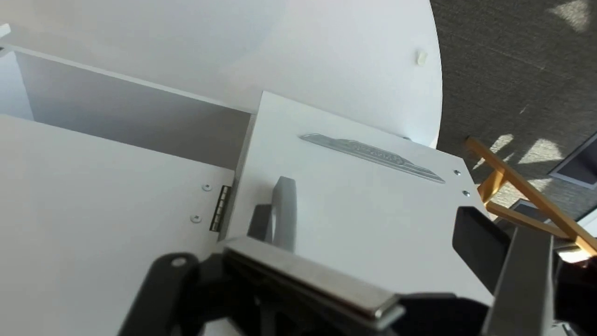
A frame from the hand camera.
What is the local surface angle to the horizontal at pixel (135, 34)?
0°
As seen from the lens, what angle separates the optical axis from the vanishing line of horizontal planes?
49°
